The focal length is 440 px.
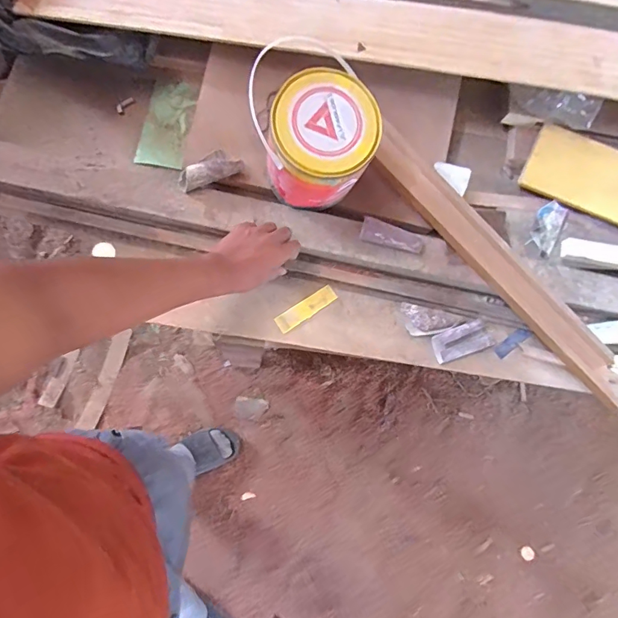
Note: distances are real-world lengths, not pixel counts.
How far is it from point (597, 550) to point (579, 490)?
18.7 cm

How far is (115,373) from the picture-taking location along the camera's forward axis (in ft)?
4.41

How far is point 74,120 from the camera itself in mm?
762

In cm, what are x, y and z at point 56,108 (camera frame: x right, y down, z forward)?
(-42.8, -34.1, 75.2)

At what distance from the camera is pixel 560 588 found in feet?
4.52

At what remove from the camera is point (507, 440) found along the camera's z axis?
1472 millimetres

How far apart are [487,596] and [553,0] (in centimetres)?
154.1

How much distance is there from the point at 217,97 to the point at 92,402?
3.243 ft

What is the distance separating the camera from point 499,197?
804 millimetres

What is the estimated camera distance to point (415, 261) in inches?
28.42

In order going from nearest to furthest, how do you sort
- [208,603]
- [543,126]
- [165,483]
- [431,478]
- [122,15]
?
[165,483] → [122,15] → [543,126] → [208,603] → [431,478]

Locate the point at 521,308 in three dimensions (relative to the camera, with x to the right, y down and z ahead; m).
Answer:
(0.355, -0.001, 0.742)

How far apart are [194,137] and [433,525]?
130.9 cm

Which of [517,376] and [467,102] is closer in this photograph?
[517,376]

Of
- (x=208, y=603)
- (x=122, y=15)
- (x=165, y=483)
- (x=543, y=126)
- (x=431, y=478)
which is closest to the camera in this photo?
(x=165, y=483)

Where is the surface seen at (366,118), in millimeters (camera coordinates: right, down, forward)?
(77, -254, 593)

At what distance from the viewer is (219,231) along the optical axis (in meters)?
0.71

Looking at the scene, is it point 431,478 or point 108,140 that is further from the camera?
point 431,478

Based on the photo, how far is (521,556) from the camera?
138.8 centimetres

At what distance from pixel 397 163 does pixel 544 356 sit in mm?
411

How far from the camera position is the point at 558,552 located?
140.5 centimetres

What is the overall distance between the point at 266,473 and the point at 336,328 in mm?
789

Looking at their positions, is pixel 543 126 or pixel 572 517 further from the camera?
pixel 572 517
